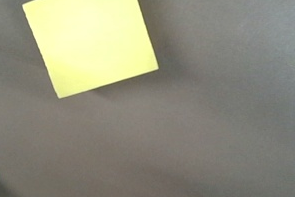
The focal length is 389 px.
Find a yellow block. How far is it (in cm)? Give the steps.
Position in the image: (89, 33)
Opposite edges: (39, 50), (144, 18)
Size in the image = sqrt((144 - 39)**2 + (50 - 18)**2) = 110 px
Real size ~ 6.4 cm
Depth = focal length * real size / size in the image = 389 * 6.4 / 110 = 22.6 cm
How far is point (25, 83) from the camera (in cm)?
29.7
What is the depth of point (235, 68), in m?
0.286
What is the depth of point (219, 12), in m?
0.275
